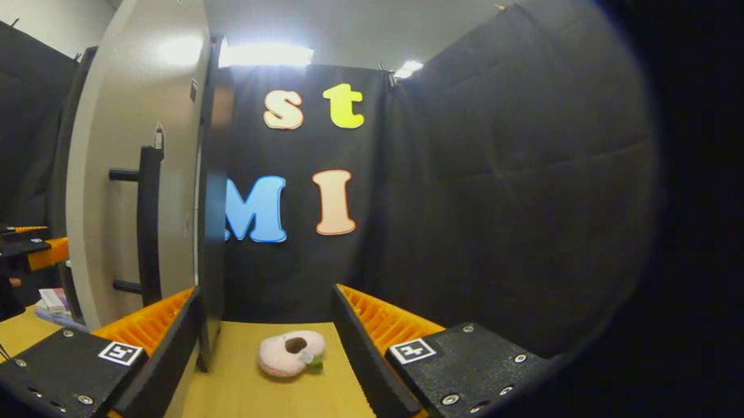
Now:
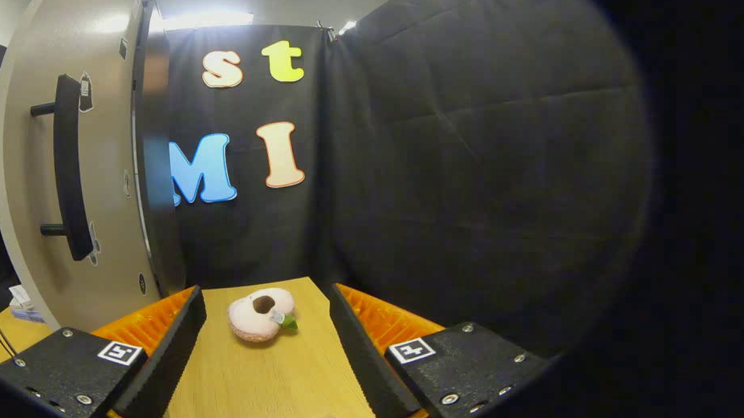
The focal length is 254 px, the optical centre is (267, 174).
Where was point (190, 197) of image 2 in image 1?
[239, 235]
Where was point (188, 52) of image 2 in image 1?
[250, 89]
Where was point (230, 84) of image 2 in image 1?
[291, 126]
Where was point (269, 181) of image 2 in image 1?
[320, 228]
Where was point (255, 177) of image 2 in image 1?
[306, 223]
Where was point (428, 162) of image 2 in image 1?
[479, 220]
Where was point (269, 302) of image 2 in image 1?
[301, 343]
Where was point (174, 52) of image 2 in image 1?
[237, 88]
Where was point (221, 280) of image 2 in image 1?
[258, 316]
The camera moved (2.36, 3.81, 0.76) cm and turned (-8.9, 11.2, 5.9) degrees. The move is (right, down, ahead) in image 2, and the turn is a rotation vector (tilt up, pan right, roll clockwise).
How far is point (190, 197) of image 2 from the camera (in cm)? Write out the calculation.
Same point in image 1: (239, 235)
Lens distortion: too large to triangulate
Estimated depth ≈ 93.3 cm
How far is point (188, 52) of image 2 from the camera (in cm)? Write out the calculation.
Same point in image 1: (250, 89)
Lens distortion: too large to triangulate
Estimated depth ≈ 100.9 cm
